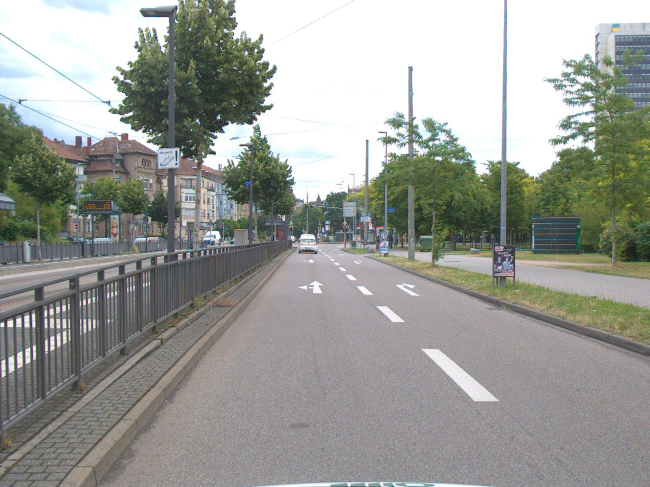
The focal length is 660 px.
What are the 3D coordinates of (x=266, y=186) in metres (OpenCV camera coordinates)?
(-3.03, -2.86, 34.27)

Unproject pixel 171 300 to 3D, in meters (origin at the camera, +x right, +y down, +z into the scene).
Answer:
(-2.16, 0.76, 9.33)

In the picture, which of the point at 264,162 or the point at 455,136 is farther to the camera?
the point at 264,162

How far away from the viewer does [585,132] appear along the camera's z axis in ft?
94.8

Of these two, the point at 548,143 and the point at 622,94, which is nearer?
the point at 622,94

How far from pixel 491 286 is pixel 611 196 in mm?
10382

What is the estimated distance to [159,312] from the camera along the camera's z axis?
857 cm

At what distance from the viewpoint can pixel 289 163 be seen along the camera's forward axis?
3370 cm

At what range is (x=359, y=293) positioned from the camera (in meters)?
17.7

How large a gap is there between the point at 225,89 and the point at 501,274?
32.3 ft

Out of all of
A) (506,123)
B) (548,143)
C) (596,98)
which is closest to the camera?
(506,123)

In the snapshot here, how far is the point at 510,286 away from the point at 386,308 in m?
5.93

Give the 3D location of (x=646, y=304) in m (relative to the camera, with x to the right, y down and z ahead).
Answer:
(6.25, 1.14, 12.56)

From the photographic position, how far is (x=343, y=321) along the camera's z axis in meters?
11.9

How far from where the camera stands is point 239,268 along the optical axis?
61.9 ft

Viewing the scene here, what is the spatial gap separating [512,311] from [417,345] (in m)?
5.76

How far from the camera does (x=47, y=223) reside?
64.5 metres

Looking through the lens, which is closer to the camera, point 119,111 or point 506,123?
point 119,111

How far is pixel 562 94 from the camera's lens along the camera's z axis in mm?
28502

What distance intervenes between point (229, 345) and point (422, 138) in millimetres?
22508

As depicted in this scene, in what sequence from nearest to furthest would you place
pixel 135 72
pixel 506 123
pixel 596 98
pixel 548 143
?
pixel 135 72, pixel 506 123, pixel 596 98, pixel 548 143

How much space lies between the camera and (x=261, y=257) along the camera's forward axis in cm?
2799

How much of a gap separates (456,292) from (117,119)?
10388 millimetres
